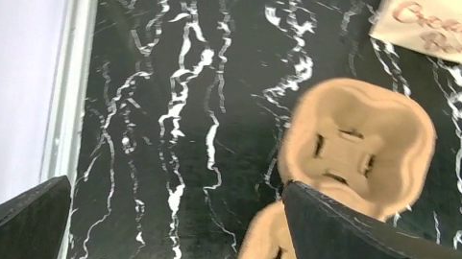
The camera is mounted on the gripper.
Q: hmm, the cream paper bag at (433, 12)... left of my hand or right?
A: right
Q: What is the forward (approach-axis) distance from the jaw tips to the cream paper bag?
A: 22.3 centimetres
